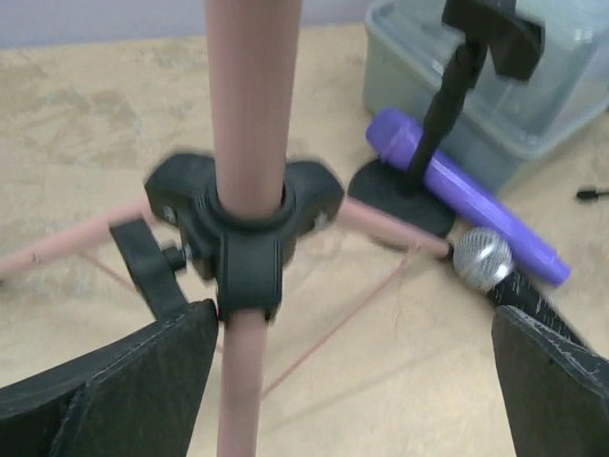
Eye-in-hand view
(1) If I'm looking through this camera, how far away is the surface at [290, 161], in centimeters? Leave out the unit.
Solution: 16.3
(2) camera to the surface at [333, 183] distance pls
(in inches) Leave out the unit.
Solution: 6.7
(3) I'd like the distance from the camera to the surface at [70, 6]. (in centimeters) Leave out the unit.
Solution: 52.8
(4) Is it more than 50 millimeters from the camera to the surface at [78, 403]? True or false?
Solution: true
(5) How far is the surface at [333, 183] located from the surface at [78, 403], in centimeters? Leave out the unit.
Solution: 10.6
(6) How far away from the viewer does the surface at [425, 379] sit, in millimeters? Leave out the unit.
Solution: 393
